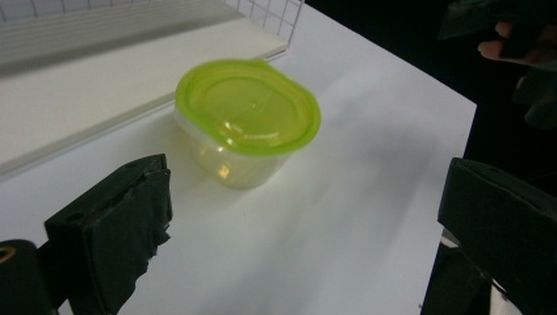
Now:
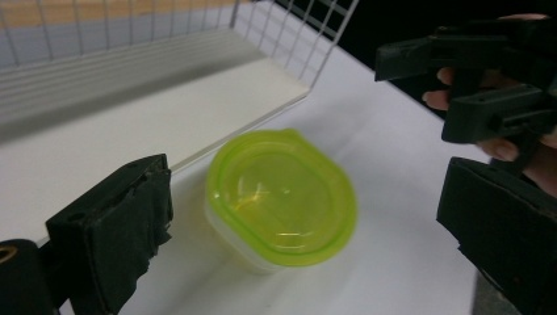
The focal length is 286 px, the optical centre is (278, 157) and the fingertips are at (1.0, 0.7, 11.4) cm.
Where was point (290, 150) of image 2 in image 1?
[257, 75]
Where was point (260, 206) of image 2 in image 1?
[231, 117]
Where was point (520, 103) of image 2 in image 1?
out of view
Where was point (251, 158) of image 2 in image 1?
[220, 81]
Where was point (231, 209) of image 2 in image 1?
[200, 115]
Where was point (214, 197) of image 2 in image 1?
[184, 106]
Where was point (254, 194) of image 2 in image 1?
[224, 109]
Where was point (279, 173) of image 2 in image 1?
[248, 94]
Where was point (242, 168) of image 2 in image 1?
[211, 89]
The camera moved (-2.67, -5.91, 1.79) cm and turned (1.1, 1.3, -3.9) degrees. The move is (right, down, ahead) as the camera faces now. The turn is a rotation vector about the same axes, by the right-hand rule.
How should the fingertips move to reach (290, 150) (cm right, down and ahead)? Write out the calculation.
Match in image 1: (257, 75)
Lens distortion: small
Without the rotation = (257, 75) rotated by (-1.1, -1.3, 3.9) degrees = (256, 79)
Shift in y = 79 - 150 = -71 px
Pixels from centre = 79 - 157 = -78 px
Depth = (focal length * move down - pixels from centre * move ahead) / shift = (286 * (-5.91) - (-78) * 1.79) / (-71) = (-1690.26 - (-139.62)) / (-71) = -1550.64 / (-71) = 21.8 cm
Right of the camera = (x - centre x) * depth / focal length = (290 - 278) * 21.8 / 286 = 0.9 cm
Down from the camera = (y - centre y) * depth / focal length = (150 - 157) * 21.8 / 286 = -0.5 cm
From the fingertips = (right, down, depth) - fingertips = (0.9, -0.5, 21.8) - (1.0, 0.7, 11.4) = (-0.1, -1.2, 10.4) cm
Between the fingers? no
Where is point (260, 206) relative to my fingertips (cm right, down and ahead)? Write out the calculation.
Match in image 1: (231, 117)
Lens distortion: small
Without the rotation = (231, 117) rotated by (-1.1, -1.3, 3.9) degrees = (227, 119)
Shift in y = 119 - 206 = -87 px
Pixels from centre = 119 - 157 = -38 px
Depth = (focal length * move down - pixels from centre * move ahead) / shift = (286 * (-5.91) - (-38) * 1.79) / (-87) = (-1690.26 - (-68.02)) / (-87) = -1622.24 / (-87) = 18.6 cm
Right of the camera = (x - centre x) * depth / focal length = (260 - 278) * 18.6 / 286 = -1.2 cm
Down from the camera = (y - centre y) * depth / focal length = (206 - 157) * 18.6 / 286 = 3.2 cm
From the fingertips = (right, down, depth) - fingertips = (-1.2, 3.2, 18.6) - (1.0, 0.7, 11.4) = (-2.2, 2.5, 7.2) cm
Between the fingers? no
